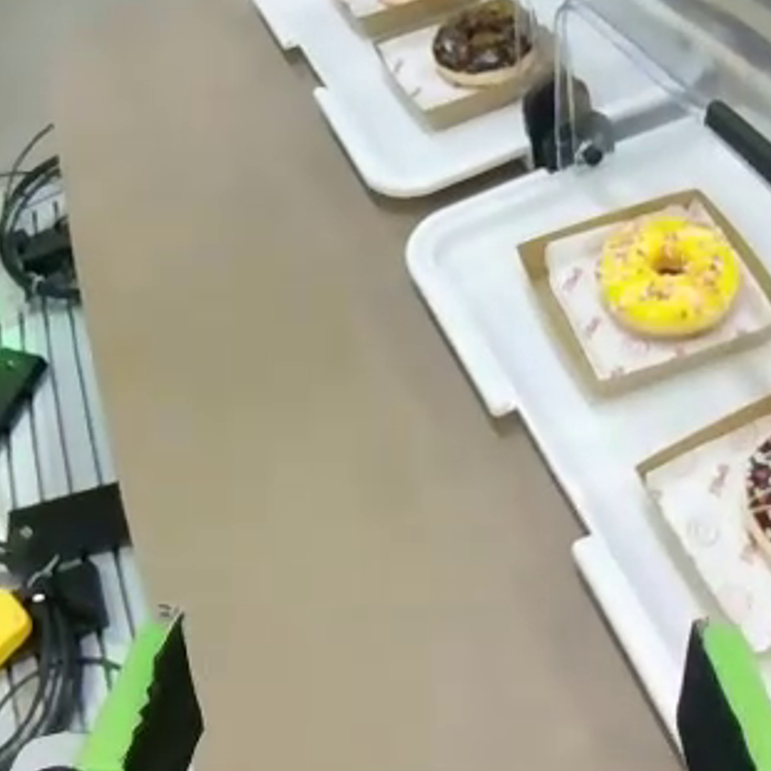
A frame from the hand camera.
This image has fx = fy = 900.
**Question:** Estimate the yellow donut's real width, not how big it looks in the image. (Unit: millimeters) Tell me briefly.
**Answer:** 90mm wide.

